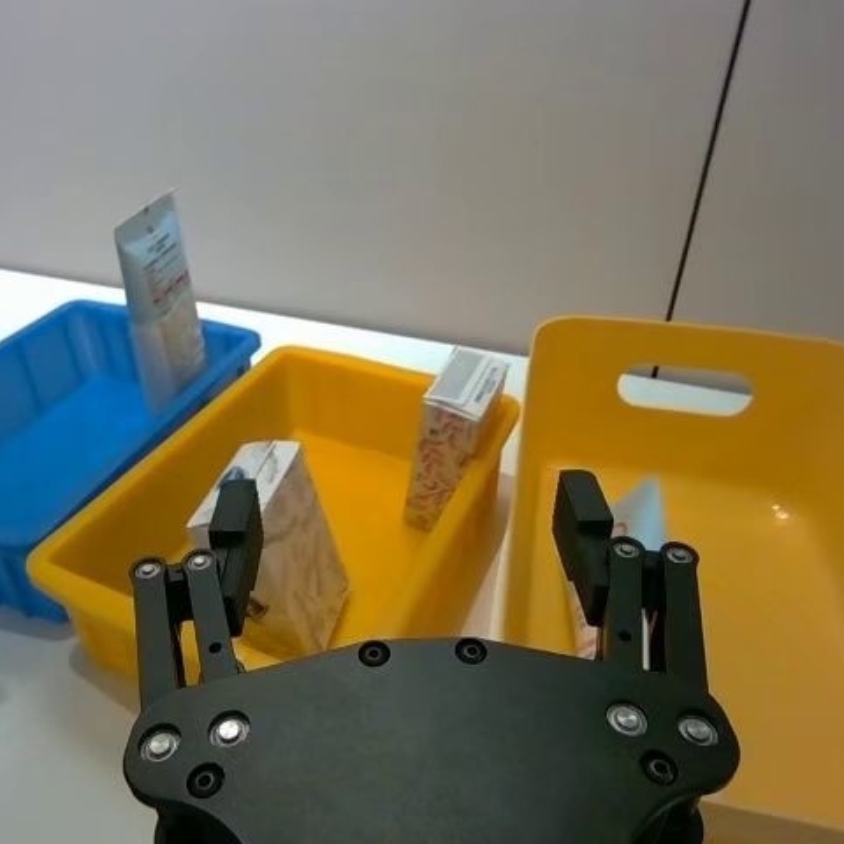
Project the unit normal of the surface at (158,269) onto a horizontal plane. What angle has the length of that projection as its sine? ~79 deg
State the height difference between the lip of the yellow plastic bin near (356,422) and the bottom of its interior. ~7 cm
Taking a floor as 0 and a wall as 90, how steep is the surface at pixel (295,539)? ~78 deg
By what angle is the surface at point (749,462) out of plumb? ~5 deg
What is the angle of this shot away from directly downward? ~55 deg
